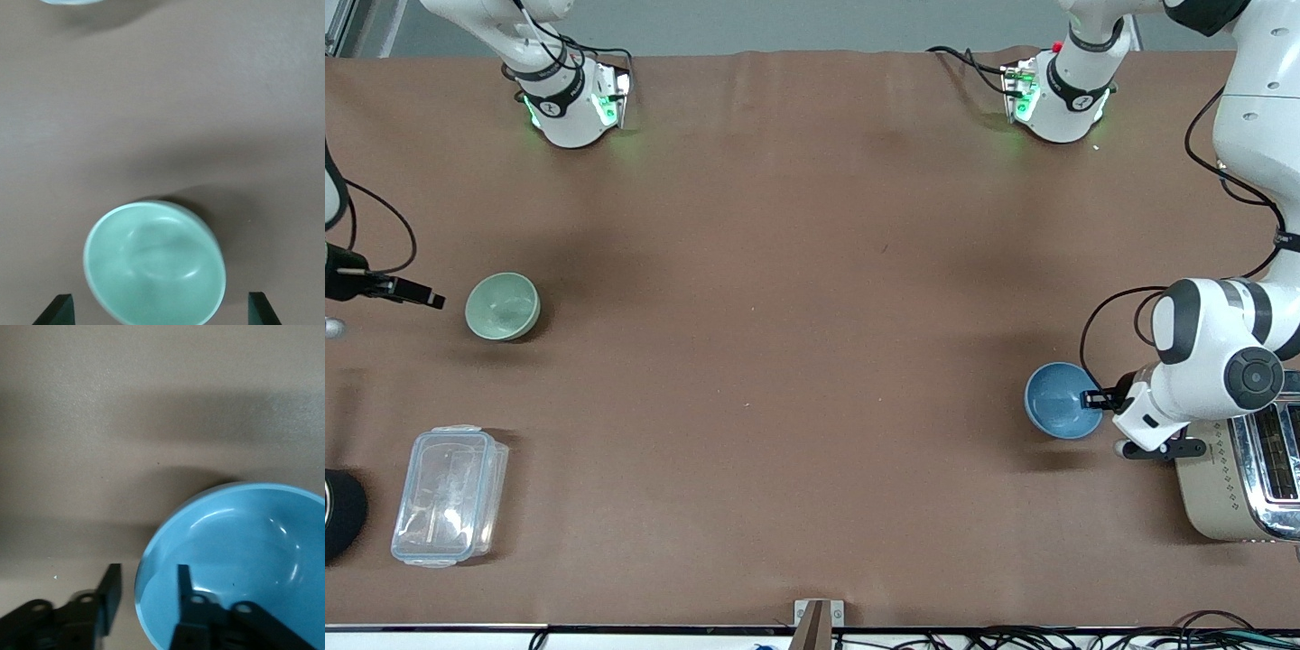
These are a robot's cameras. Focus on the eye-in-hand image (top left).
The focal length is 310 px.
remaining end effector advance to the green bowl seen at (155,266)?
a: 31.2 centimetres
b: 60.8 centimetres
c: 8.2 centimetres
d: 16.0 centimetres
d
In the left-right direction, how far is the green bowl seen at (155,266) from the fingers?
1.6 centimetres left.
